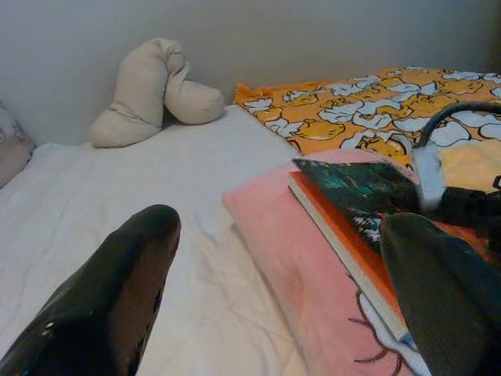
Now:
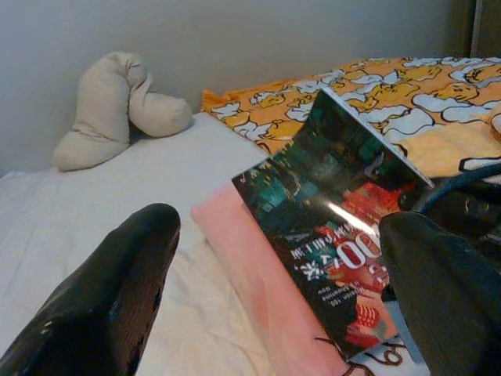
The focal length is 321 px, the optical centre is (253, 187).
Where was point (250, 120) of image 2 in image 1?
[281, 116]
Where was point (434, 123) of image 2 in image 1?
[470, 138]
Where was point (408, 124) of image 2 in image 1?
[443, 137]
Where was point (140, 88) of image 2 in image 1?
[178, 74]
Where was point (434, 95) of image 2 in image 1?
[473, 111]
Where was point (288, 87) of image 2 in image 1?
[321, 88]
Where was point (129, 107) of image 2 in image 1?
[165, 92]
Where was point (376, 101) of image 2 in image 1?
[411, 110]
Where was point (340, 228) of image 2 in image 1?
moved
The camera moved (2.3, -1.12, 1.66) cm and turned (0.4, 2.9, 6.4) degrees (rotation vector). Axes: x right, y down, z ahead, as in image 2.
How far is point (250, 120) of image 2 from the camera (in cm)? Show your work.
Same point in image 1: (281, 116)
Lens distortion: small
Corrected for the turn = (281, 116) rotated by (-0.4, -2.9, -6.4) degrees = (257, 117)
Parallax in x = 257 - 250 = 7 px, too small to triangulate
Depth by eye ≈ 99.0 cm
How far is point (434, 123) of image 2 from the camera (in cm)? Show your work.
Same point in image 1: (470, 138)
Lens distortion: small
Corrected for the turn = (470, 138) rotated by (-0.4, -2.9, -6.4) degrees = (440, 120)
Parallax in x = 440 - 434 = 6 px, too small to triangulate
Depth by eye ≈ 67.3 cm
